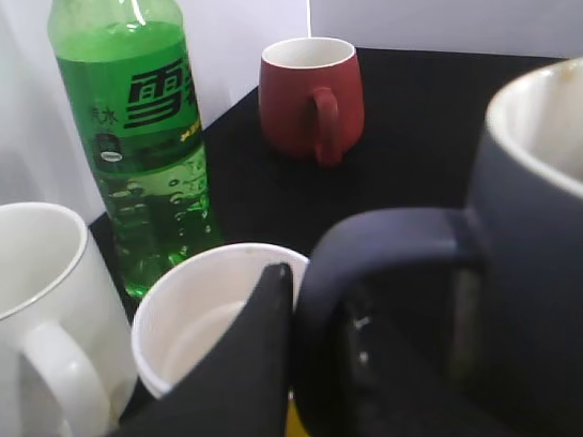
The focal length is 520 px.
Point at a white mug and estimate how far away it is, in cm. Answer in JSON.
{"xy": [18, 320], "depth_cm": 19.3}
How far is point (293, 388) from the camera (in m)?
0.097
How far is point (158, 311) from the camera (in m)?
0.198
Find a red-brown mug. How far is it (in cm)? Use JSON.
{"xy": [312, 100], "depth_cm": 41.0}
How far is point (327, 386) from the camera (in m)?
0.094
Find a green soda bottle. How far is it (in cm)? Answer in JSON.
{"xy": [137, 137], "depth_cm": 25.1}
